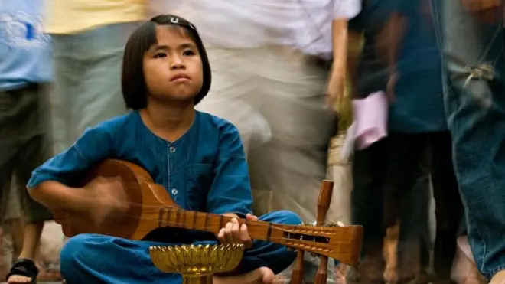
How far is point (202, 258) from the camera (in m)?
4.610
